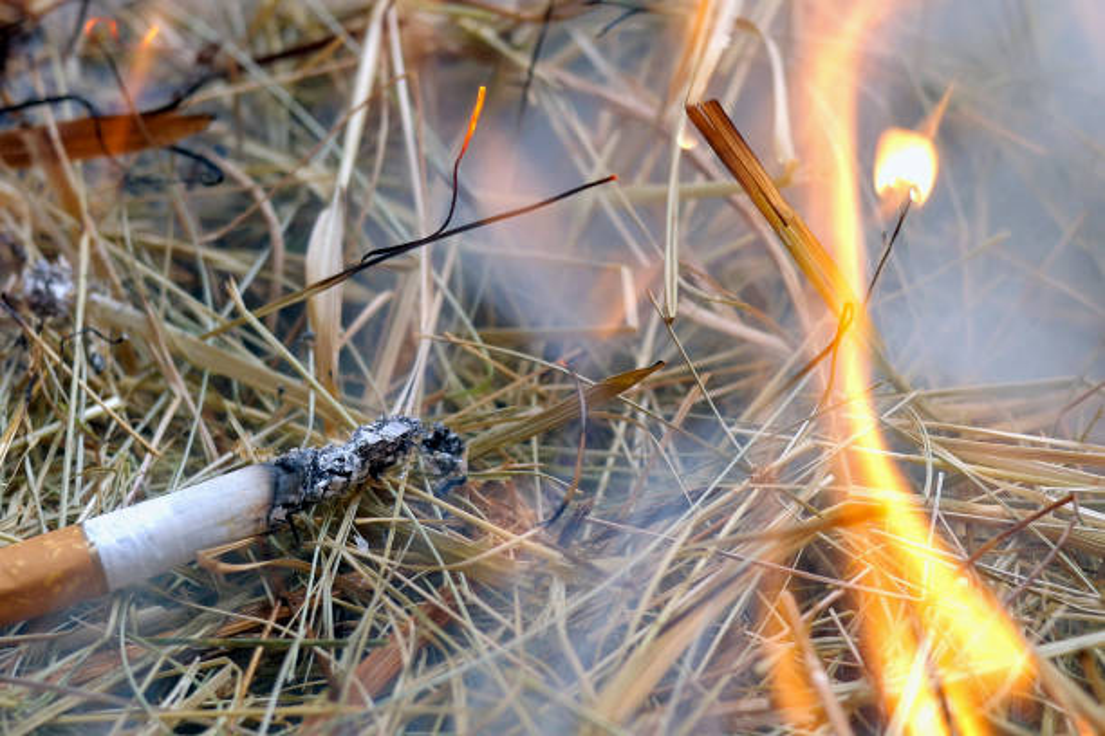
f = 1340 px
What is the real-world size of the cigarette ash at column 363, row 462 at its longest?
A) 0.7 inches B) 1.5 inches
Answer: A
